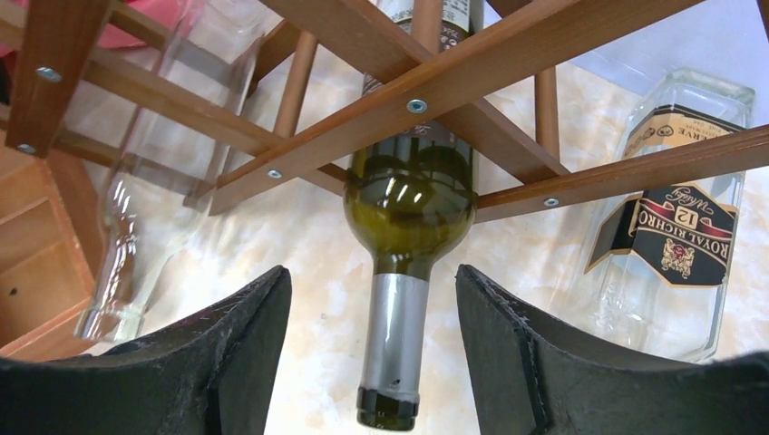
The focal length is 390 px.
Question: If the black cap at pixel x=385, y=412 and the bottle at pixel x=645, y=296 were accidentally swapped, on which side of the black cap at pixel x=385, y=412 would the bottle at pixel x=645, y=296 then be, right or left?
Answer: left

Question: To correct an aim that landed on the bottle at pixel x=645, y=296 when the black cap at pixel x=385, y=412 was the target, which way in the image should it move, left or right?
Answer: left

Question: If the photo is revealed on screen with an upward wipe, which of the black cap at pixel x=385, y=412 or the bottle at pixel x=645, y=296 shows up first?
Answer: the black cap

